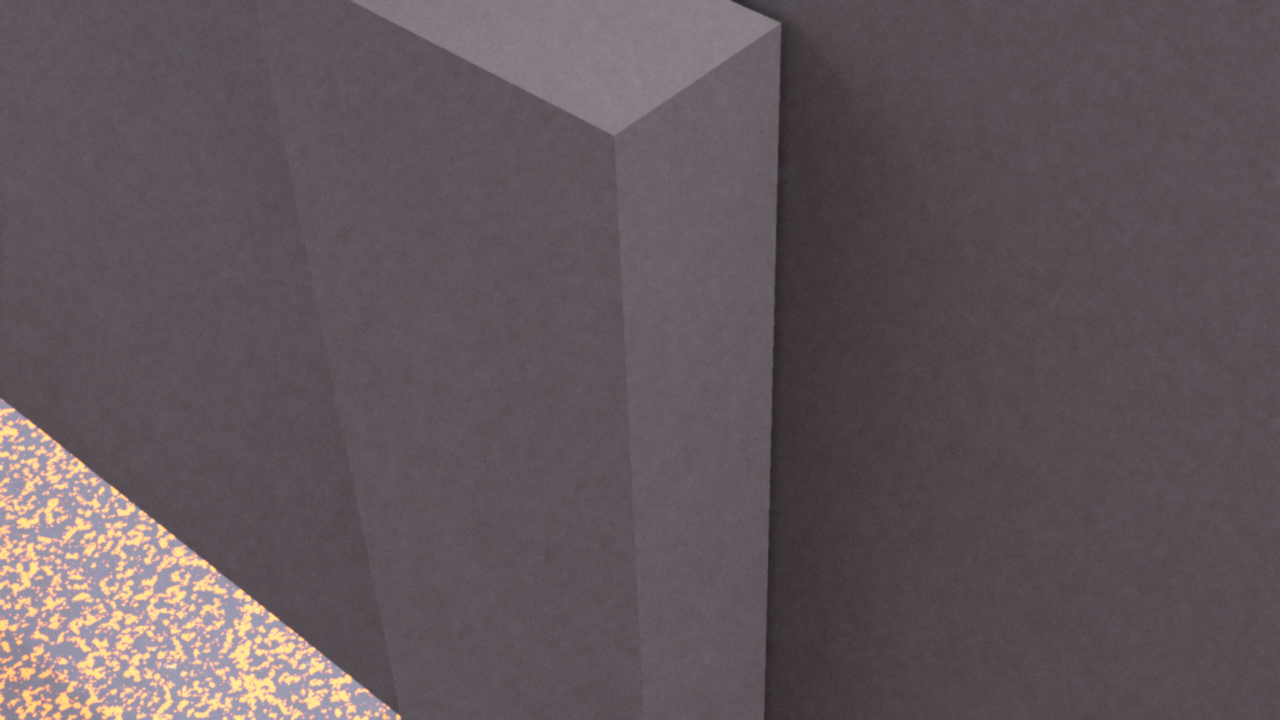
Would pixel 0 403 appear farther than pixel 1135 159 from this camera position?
Yes

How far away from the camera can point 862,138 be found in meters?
0.188

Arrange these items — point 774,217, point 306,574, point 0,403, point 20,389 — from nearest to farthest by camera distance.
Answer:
point 774,217, point 306,574, point 20,389, point 0,403

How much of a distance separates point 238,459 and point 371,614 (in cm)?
4.0

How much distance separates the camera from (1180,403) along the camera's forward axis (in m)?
0.177

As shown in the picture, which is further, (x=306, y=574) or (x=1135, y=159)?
(x=306, y=574)

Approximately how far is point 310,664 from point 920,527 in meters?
0.293

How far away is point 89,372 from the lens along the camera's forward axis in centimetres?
39.2

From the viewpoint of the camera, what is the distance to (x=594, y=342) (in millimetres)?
193

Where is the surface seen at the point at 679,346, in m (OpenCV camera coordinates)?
(0.004, -0.001, 0.198)

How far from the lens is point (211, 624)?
488mm

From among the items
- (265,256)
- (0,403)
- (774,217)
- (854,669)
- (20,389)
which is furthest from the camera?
(0,403)

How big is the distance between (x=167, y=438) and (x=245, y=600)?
124mm

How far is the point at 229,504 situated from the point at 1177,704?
0.743 feet

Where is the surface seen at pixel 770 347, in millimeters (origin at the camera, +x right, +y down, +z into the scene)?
(15, -1, 214)

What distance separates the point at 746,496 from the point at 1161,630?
54 millimetres

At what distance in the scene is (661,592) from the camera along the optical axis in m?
0.221

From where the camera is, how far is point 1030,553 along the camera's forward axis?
0.205 m

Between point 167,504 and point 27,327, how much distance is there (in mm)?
50

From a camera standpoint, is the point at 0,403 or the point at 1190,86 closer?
the point at 1190,86

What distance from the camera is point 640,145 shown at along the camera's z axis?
0.175 meters

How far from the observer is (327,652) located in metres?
0.383

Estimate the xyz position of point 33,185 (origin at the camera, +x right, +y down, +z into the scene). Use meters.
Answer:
(-0.118, -0.034, 0.355)
